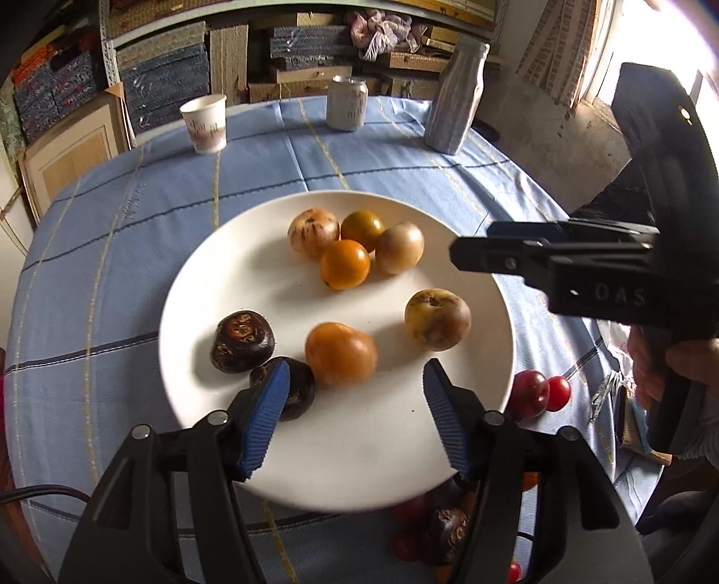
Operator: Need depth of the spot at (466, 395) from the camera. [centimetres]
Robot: That's 8.8 centimetres.
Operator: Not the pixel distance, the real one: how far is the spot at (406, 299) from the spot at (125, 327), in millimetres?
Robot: About 255 millimetres apart.
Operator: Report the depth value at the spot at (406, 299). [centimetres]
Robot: 22.3 centimetres or so.
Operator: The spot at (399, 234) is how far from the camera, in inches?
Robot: Depth: 8.2 inches.
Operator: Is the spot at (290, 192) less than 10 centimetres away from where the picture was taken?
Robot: no
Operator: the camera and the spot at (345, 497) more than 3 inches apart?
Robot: yes
